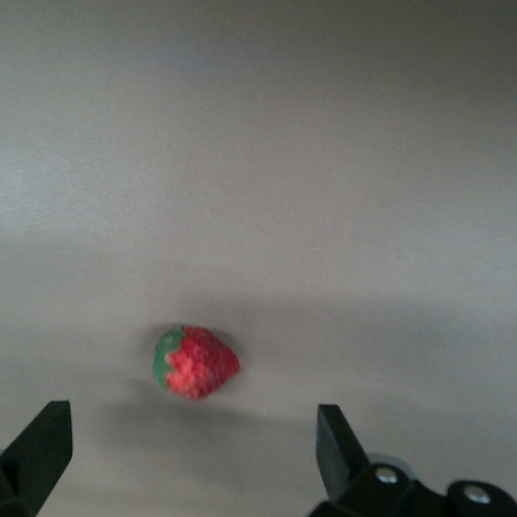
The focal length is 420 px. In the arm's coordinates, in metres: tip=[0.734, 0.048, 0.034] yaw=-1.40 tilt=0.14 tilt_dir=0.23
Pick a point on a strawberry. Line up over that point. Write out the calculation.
Strawberry: at (193, 363)
Spot straight below the gripper: (201, 396)
Error right in the picture ≈ -0.004 m
Error up in the picture ≈ 0.015 m
Picture right, in the arm's axes = (cos(yaw), sin(yaw)) = (cos(-1.40), sin(-1.40)) = (0.170, -0.985)
Picture up, in the arm's axes = (-sin(yaw), cos(yaw)) = (0.985, 0.170)
Move = error right × picture right + error up × picture up = -0.004 × (0.170, -0.985) + 0.015 × (0.985, 0.170) = (0.014, 0.006) m
Target = tip + move = (0.734, 0.048) + (0.014, 0.006) = (0.748, 0.054) m
Distance to move = √(0.014² + 0.006²) = 0.015 m
Lined up before moving (within 0.02 m)? 0.015 < 0.02, so yes
